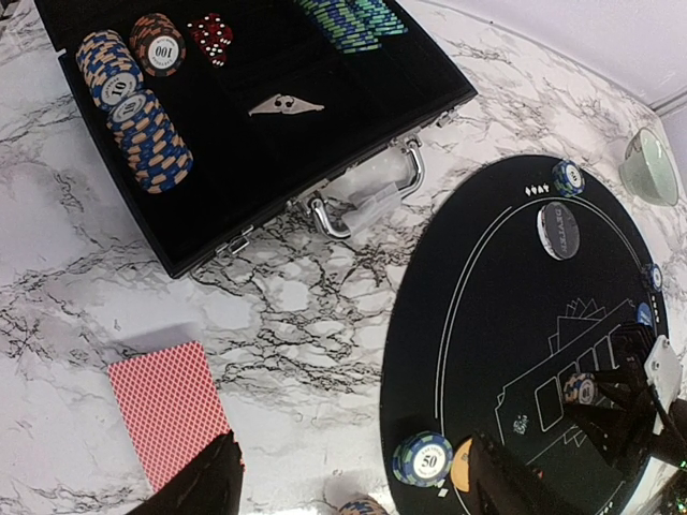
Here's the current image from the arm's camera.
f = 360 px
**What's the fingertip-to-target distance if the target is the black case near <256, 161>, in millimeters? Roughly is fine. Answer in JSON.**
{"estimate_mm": 191}

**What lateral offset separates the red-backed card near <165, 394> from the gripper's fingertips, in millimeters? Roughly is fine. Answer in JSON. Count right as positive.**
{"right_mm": -111}

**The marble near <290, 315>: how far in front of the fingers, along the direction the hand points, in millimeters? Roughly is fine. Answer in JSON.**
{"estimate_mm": 141}

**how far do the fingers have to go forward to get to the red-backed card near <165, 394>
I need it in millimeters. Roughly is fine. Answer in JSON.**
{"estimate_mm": 76}

